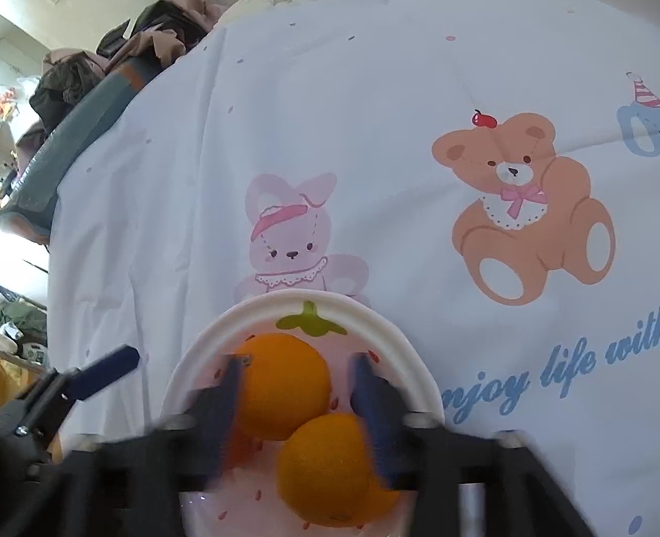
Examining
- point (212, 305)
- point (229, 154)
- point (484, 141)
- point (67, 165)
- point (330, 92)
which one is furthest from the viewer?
point (67, 165)

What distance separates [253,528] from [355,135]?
0.305 m

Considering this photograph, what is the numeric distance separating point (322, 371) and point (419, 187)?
0.131 m

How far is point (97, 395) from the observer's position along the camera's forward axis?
9.92 inches

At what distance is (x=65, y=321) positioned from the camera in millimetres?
312

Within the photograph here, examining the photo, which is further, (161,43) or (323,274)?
(161,43)

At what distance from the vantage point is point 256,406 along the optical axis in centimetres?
14.8

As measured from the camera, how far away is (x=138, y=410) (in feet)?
0.741

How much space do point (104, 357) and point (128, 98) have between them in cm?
63.7

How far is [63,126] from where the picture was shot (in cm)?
36.4

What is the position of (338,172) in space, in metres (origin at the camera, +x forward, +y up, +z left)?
(0.239, 0.075, -0.007)

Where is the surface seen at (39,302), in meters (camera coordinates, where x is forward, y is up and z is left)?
(1.570, -0.225, 2.115)

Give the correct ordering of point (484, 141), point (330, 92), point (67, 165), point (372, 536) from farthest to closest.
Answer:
point (67, 165) → point (330, 92) → point (484, 141) → point (372, 536)

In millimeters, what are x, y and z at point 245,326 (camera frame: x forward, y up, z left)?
(213, -41, 59)

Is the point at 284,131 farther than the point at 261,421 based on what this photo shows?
Yes

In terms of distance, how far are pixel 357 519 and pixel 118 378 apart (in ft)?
0.555

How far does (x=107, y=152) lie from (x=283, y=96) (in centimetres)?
30.4

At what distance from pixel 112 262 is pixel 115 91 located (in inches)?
17.60

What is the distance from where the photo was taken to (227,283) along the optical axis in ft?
0.812

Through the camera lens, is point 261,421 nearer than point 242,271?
Yes

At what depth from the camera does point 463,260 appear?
16.7 cm

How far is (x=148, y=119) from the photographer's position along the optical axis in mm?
446

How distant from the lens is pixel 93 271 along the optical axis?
1.068 feet
